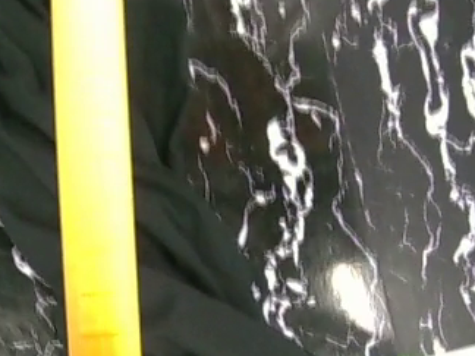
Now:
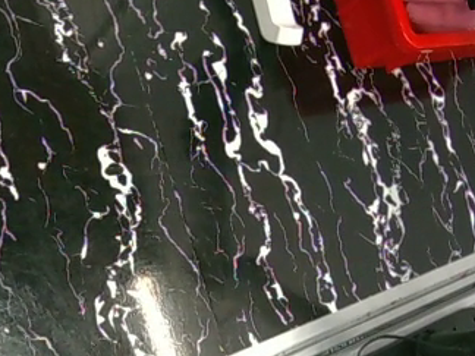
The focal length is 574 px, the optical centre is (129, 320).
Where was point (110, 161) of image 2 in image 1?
[281, 140]
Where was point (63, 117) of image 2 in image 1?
[232, 93]
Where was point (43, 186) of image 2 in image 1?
[204, 168]
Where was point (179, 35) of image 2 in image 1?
out of view
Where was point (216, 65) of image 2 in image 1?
[424, 23]
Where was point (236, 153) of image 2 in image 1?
[441, 128]
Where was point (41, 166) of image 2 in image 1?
[204, 146]
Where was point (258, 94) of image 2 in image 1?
out of view
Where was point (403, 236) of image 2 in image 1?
out of view
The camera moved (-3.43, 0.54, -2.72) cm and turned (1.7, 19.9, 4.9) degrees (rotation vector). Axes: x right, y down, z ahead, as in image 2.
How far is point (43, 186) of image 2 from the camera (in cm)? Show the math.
Same point in image 1: (204, 168)
Lens distortion: small
Corrected for the turn = (204, 168) rotated by (-1.7, -19.9, -4.9) degrees = (-10, 186)
Parallax in x = -10 - 43 = -53 px
Pixels from centre = -10 - 129 = -139 px
Depth = (focal length * move right - pixels from centre * move ahead) / parallax = (574 * (-3.43) - (-139) * (-2.72)) / (-53) = (-1968.82 - 378.08) / (-53) = -2346.9 / (-53) = 44.3 cm
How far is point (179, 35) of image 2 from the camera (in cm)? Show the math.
Same point in image 1: out of view, so can't triangulate
Estimated depth ~ 52.0 cm
